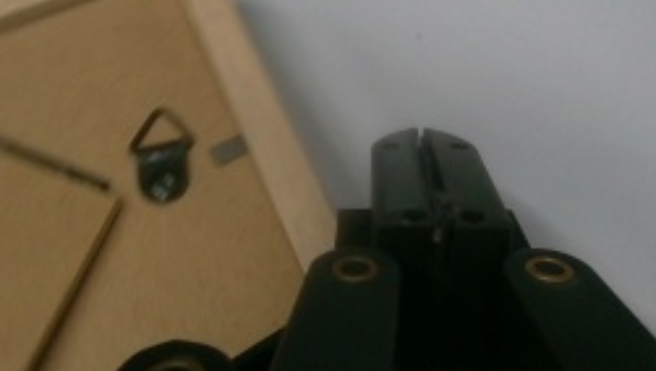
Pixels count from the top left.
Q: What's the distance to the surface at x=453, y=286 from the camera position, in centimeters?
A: 7.4
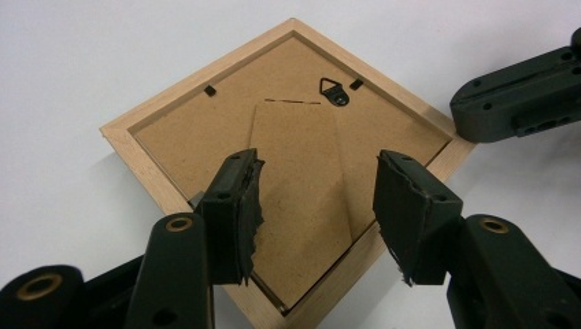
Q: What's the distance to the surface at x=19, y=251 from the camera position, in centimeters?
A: 13.4
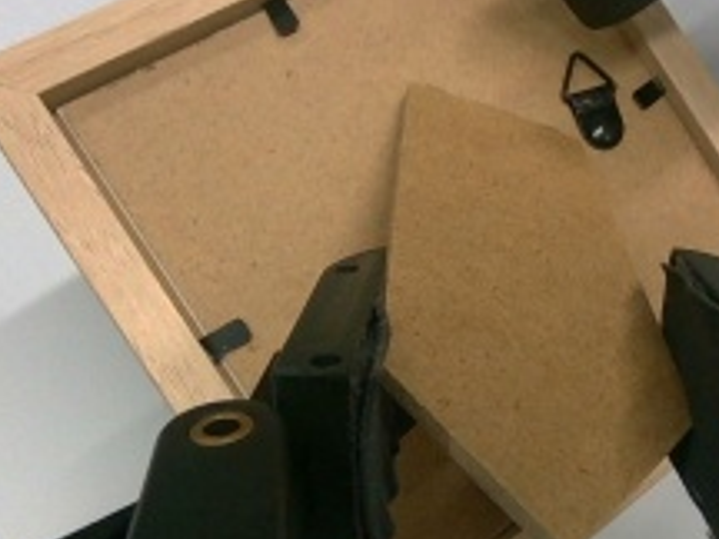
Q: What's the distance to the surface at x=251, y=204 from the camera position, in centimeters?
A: 11.6
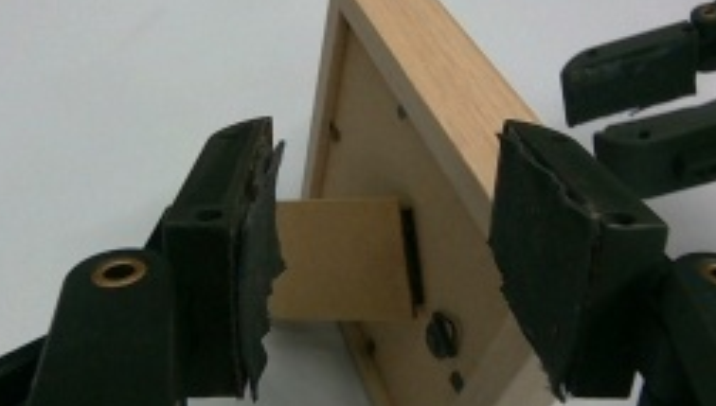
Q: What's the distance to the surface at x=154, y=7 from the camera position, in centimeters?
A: 35.7
